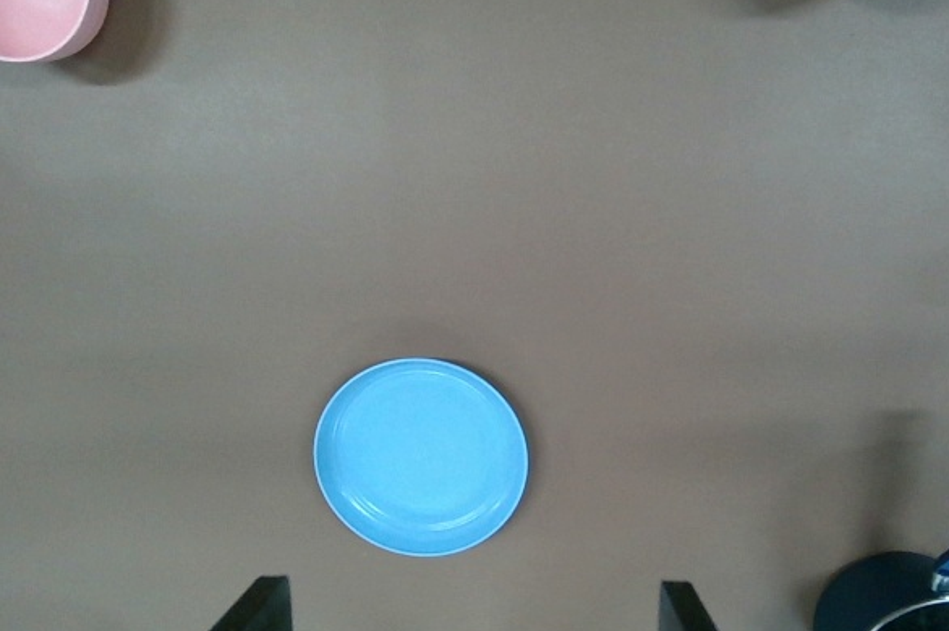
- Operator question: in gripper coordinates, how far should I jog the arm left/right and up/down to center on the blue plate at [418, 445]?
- 8.4 centimeters to the left, 6.4 centimeters down
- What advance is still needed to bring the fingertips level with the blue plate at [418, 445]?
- About 42.9 centimeters
